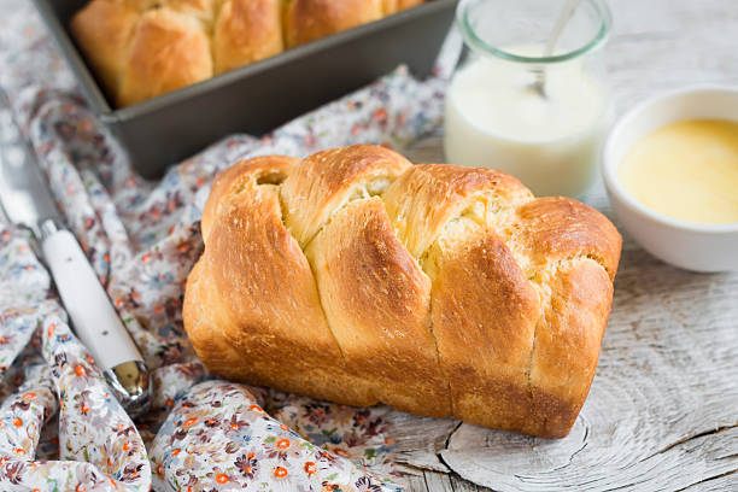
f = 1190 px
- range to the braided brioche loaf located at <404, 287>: 55 cm
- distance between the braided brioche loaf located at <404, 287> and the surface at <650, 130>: 21 cm
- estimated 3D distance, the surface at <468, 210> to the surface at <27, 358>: 25 cm
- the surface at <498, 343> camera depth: 55 cm
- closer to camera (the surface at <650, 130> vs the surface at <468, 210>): the surface at <468, 210>
